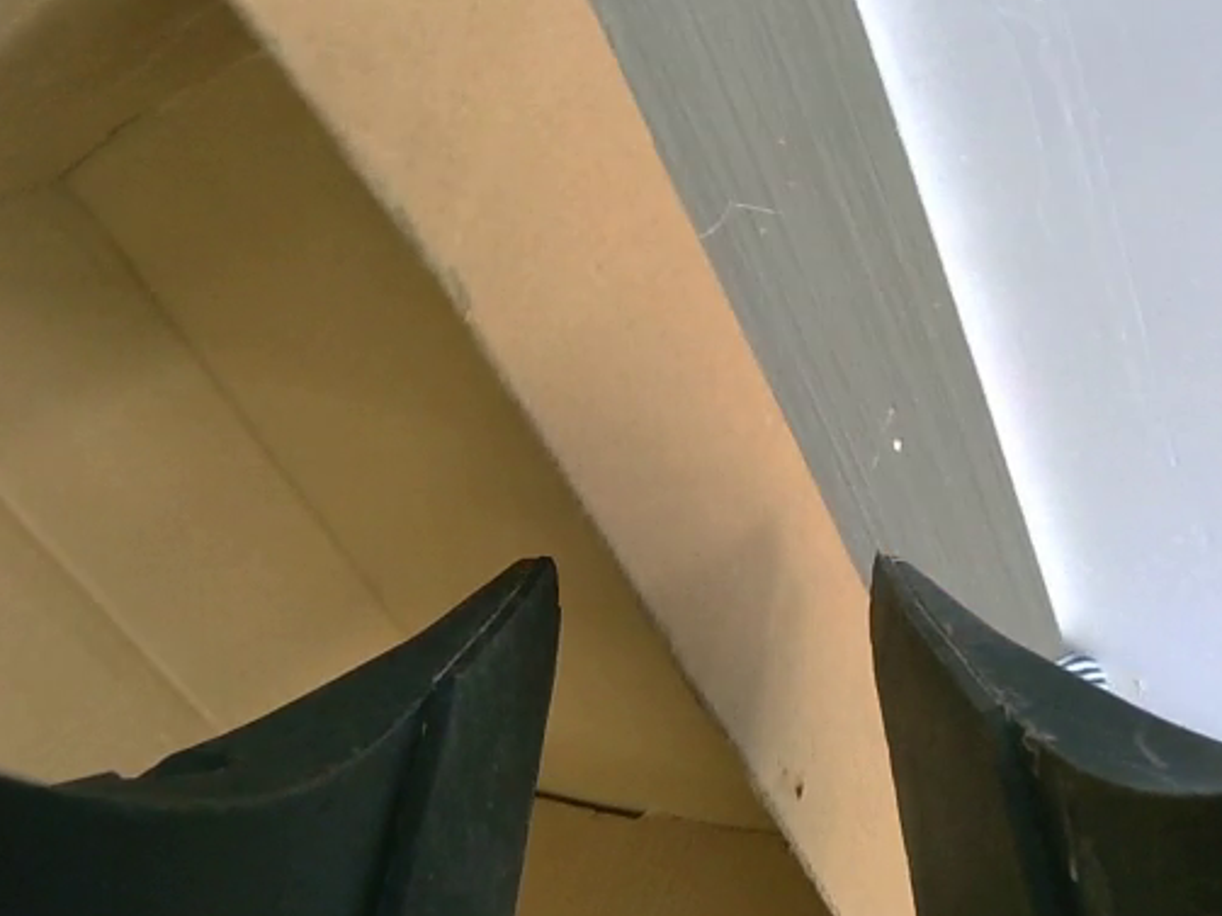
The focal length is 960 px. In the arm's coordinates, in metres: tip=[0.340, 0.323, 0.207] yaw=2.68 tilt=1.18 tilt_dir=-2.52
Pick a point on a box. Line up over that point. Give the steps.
Box: pixel (256, 198)
Where the gripper would land: (706, 572)
Offset right in the picture ≈ -0.022 m
Offset up in the picture ≈ 0.082 m
Picture right, in the arm's axes = (cos(yaw), sin(yaw)) = (cos(2.68), sin(2.68)) = (-0.895, 0.445)
Picture up, in the arm's axes = (-sin(yaw), cos(yaw)) = (-0.445, -0.895)
Move = offset right × picture right + offset up × picture up = -0.022 × (-0.895, 0.445) + 0.082 × (-0.445, -0.895) = (-0.017, -0.083) m
Goal = tip + move = (0.340, 0.323) + (-0.017, -0.083) = (0.323, 0.240) m
Distance to move = √((-0.017)² + (-0.083)²) = 0.085 m
Lined up before moving (within 0.02 m)? 0.085 ≥ 0.02, so no
